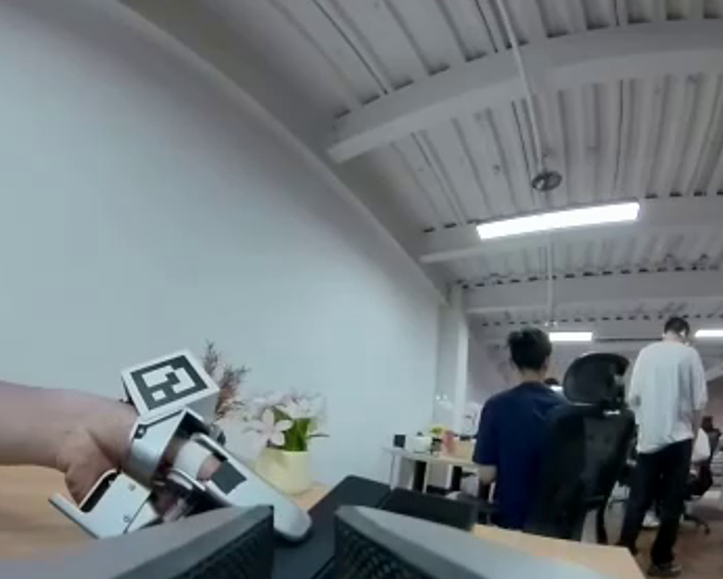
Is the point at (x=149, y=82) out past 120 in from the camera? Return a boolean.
false
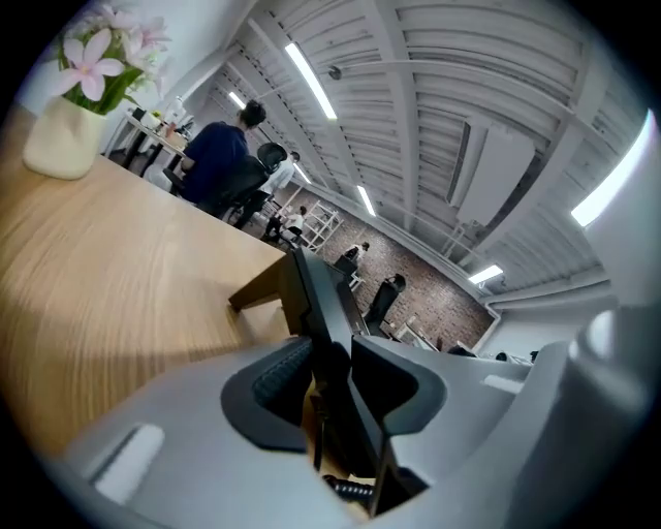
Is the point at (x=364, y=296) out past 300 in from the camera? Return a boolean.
false
